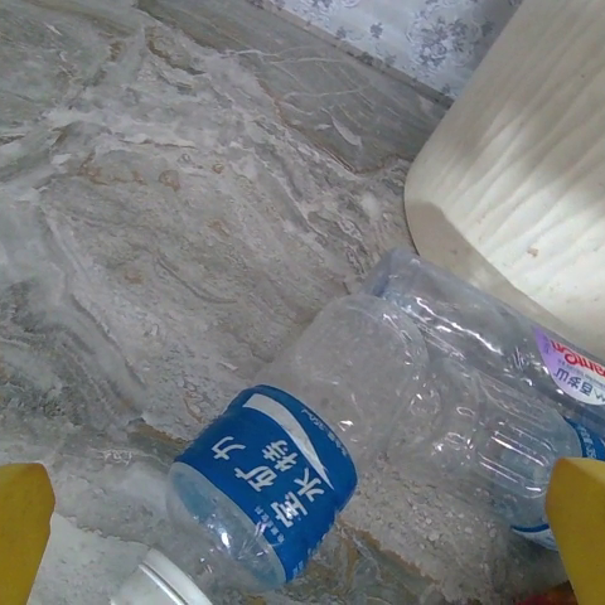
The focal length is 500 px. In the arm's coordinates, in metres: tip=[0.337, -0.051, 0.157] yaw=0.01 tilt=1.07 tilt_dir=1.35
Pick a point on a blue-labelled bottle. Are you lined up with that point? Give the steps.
Blue-labelled bottle: pixel (262, 484)
Where the gripper would land if it went straight down: (184, 549)
Gap right in the picture ≈ 0.019 m
Gap up in the picture ≈ 0.019 m
Picture right, in the arm's axes = (cos(yaw), sin(yaw)) = (cos(0.01), sin(0.01)) = (1.000, 0.010)
Picture up, in the arm's axes = (-sin(yaw), cos(yaw)) = (-0.010, 1.000)
Move = gap right × picture right + gap up × picture up = 0.019 × (1.000, 0.010) + 0.019 × (-0.010, 1.000) = (0.019, 0.019) m
Goal = tip + move = (0.337, -0.051) + (0.019, 0.019) = (0.356, -0.032) m
Distance to move = √(0.019² + 0.019²) = 0.027 m
Lined up (within 0.02 m)? 0.027 ≥ 0.02, so no
